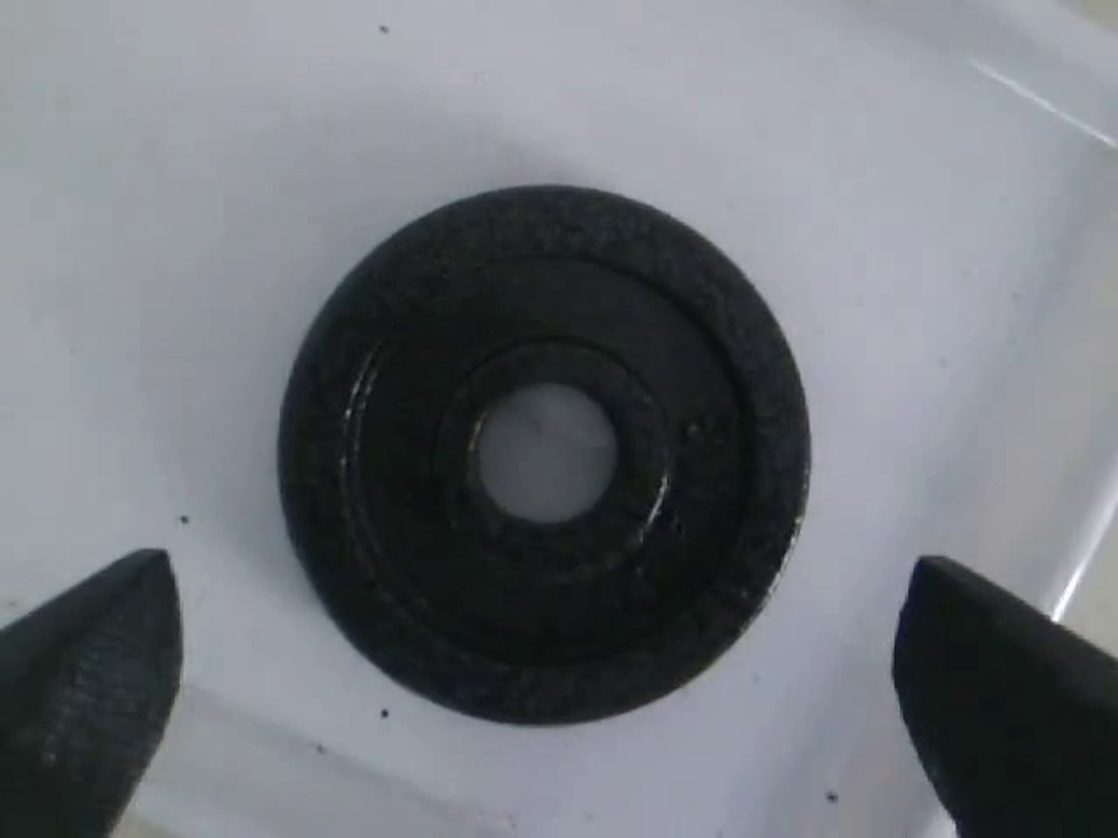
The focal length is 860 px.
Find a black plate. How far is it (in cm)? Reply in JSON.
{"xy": [544, 451], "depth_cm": 16.1}
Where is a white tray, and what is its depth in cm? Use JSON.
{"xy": [210, 157], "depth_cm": 15.7}
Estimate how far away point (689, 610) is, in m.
0.154
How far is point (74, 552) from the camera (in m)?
0.158
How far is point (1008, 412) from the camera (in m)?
0.172
